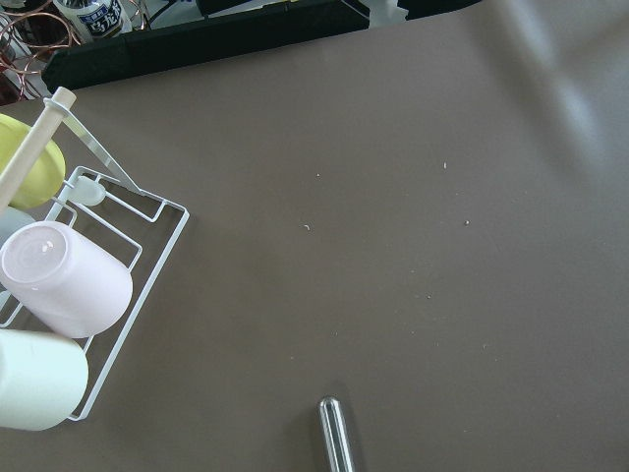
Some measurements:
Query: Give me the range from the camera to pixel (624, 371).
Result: 47.0 cm
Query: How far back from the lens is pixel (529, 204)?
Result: 51.9 cm
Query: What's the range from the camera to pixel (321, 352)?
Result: 46.5 cm
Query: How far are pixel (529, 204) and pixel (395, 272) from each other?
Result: 17.6 cm
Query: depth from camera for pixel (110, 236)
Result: 48.8 cm
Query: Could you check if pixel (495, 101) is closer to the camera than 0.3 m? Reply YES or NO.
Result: NO
